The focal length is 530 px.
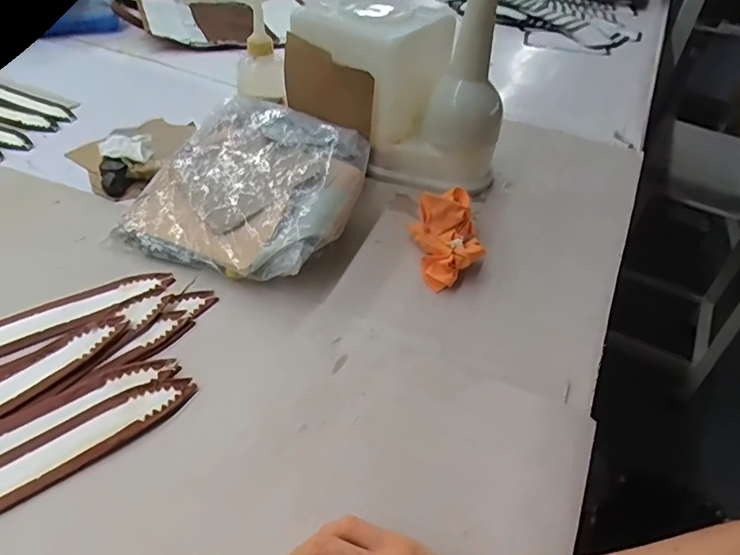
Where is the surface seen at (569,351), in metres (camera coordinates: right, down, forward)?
(0.170, 0.063, 0.453)

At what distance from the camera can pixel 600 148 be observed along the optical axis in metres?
0.714

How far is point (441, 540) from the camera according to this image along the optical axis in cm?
32.9

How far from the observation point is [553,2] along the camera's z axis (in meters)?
1.336

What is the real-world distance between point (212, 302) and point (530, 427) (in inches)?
11.27

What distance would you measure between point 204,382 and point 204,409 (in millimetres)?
27

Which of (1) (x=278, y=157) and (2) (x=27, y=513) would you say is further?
(1) (x=278, y=157)

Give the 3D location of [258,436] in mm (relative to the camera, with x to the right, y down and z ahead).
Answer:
(-79, 113, 374)

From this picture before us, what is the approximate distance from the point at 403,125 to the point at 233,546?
0.464 metres

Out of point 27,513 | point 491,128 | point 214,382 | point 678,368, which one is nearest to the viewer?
point 27,513

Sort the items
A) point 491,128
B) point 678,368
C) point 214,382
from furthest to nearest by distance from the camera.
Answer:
point 678,368, point 491,128, point 214,382

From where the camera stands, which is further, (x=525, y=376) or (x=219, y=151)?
(x=219, y=151)

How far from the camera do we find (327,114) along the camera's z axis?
626mm

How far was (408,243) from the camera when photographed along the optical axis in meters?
0.546

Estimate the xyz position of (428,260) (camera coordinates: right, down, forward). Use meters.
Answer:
(0.055, -0.017, 0.505)

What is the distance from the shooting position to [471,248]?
1.629 ft

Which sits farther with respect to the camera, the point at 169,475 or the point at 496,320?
the point at 496,320

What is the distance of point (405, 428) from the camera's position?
380 millimetres

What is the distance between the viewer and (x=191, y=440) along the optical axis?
368 millimetres

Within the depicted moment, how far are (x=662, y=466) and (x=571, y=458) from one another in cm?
118.0

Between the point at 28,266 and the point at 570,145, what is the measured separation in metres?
0.664

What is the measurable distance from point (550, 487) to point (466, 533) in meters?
0.065

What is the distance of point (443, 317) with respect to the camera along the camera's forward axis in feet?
1.533
